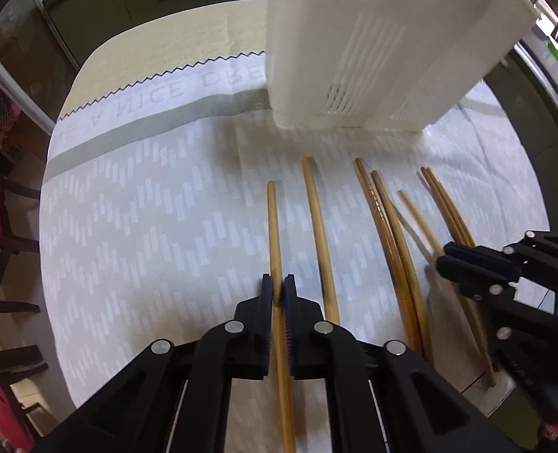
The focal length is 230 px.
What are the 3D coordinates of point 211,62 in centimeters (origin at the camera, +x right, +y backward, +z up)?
(-6.0, -16.3, 14.5)

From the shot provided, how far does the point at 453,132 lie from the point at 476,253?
13.6 cm

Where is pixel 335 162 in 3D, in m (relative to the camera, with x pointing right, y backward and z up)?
(0.038, -0.149, 0.042)

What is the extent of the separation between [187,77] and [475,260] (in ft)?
0.841

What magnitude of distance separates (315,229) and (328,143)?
0.202ft

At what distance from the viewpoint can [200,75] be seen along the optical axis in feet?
0.522

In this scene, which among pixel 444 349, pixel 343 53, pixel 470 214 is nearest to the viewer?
pixel 343 53

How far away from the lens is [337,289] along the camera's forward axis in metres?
0.132

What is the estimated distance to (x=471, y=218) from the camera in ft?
0.499

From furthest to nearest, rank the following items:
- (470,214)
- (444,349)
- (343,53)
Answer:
1. (470,214)
2. (444,349)
3. (343,53)

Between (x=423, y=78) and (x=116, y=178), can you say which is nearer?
(x=423, y=78)

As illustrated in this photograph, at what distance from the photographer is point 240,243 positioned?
0.133 m

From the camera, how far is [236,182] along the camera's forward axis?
14.1 cm

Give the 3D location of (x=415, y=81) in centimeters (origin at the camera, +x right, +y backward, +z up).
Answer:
(8.0, -9.9, 8.5)

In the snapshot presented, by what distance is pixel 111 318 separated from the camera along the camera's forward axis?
0.378 feet

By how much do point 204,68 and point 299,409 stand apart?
0.878 feet

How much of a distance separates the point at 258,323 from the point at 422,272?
0.396 feet

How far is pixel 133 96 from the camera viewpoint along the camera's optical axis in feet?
0.496

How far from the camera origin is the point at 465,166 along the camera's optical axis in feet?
0.534

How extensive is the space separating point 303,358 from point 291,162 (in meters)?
0.115

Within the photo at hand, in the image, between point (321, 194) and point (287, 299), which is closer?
point (287, 299)

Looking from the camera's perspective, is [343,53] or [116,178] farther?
[116,178]

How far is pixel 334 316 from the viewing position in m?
0.127
